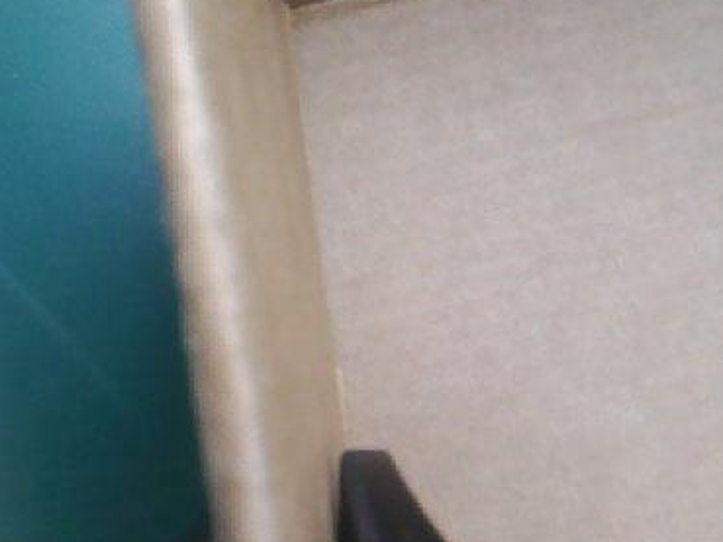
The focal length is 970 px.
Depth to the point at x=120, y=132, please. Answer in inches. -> 7.0 inches, roughly.
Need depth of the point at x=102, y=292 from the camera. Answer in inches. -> About 7.1 inches.
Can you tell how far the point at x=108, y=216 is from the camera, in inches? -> Around 7.1 inches.
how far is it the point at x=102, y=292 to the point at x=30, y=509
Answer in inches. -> That's roughly 1.7 inches.
